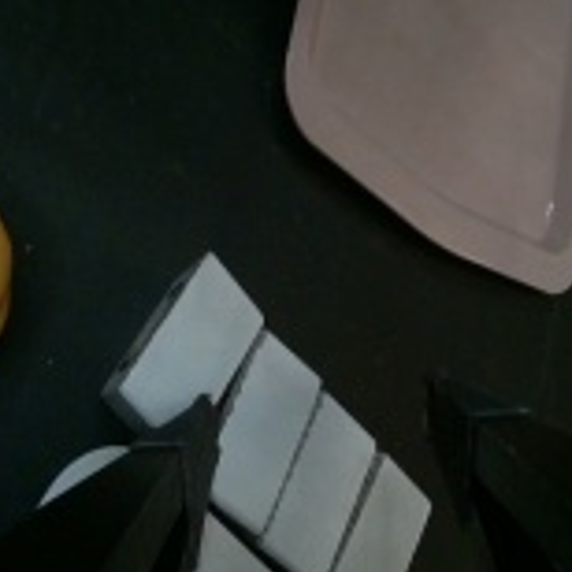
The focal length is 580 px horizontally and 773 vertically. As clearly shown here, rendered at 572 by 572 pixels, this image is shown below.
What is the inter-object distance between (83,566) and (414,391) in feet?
0.534

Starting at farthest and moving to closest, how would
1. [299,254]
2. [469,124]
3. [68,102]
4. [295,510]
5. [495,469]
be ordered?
1. [469,124]
2. [299,254]
3. [68,102]
4. [295,510]
5. [495,469]

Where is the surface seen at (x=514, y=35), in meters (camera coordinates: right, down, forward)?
(0.105, -0.087, 0.267)

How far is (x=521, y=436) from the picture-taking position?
105 millimetres

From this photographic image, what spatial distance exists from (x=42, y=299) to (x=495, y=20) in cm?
21.2

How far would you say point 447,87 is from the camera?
0.246 metres

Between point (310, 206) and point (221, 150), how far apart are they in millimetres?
36

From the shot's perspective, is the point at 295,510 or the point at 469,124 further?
the point at 469,124

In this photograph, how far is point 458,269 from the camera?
0.781 ft

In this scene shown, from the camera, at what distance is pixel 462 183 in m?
0.244

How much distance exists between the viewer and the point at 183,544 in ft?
0.392

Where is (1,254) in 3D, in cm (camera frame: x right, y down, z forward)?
(-6.5, -0.5, 13.3)

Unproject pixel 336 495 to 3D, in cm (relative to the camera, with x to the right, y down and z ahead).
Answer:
(1.4, 4.4, 16.0)

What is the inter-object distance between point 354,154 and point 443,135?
5.1 centimetres

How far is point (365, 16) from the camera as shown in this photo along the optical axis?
0.231m

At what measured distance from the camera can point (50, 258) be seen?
0.171 meters

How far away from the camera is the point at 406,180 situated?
0.733 ft

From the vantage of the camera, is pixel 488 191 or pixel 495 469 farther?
pixel 488 191

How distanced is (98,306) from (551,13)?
0.778 ft

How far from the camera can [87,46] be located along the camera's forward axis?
0.601 feet

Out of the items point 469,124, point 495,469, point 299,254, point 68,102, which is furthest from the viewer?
point 469,124

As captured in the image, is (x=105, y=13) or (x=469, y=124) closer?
(x=105, y=13)

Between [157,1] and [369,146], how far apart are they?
0.083m
